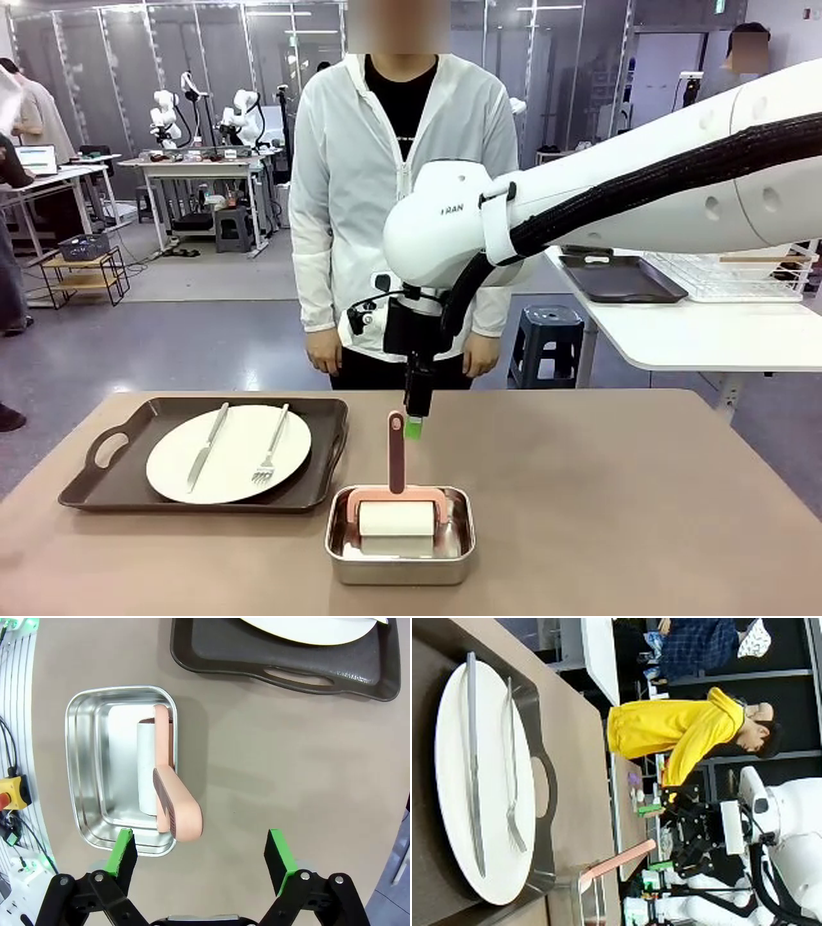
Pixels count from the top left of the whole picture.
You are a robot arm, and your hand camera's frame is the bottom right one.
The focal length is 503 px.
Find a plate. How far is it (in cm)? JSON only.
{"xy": [483, 782], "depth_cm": 51.4}
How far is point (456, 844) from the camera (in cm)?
43.3
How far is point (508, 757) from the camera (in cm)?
57.8
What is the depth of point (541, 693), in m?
0.80
